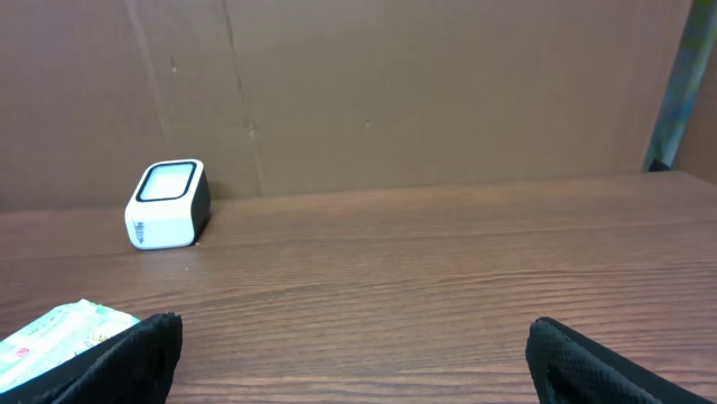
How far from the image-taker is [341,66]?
0.552m

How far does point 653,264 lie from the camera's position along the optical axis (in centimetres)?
39.6

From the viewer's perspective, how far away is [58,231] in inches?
22.49

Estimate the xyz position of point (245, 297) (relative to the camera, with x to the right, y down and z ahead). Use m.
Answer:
(-0.119, 0.105, 0.393)

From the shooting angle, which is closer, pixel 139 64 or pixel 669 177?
pixel 139 64

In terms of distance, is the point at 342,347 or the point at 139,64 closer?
the point at 342,347

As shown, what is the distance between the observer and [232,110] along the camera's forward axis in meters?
0.581

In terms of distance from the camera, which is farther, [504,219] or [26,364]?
[504,219]

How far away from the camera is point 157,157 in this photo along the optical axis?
2.029ft

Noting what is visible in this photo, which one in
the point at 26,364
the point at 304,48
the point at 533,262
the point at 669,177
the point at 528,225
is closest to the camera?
the point at 26,364

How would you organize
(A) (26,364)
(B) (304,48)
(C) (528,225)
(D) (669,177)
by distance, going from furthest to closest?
(D) (669,177), (B) (304,48), (C) (528,225), (A) (26,364)

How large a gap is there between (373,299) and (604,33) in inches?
20.26

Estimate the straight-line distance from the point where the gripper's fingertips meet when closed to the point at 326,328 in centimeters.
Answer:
26.6

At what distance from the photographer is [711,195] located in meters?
0.527

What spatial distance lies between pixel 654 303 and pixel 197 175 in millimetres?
563

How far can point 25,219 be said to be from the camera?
2.053 ft

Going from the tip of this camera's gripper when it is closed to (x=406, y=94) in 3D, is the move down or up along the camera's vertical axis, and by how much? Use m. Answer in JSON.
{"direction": "up", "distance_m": 0.200}

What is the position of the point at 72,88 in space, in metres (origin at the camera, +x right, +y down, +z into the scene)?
(-0.448, -0.178, 0.570)

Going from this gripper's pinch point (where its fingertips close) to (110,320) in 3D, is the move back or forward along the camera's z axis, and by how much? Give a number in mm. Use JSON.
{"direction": "forward", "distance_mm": 128}

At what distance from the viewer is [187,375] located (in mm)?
307

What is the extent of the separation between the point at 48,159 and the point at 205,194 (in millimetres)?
318

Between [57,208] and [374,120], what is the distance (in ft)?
1.955

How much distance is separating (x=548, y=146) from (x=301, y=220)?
42.4 cm

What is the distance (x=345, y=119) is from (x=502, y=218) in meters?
0.282

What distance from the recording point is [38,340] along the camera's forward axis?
0.209 m

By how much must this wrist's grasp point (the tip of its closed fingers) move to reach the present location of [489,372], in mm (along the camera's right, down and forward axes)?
(107, 102, 195)

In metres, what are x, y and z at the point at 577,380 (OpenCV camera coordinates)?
(0.046, 0.037, 0.074)
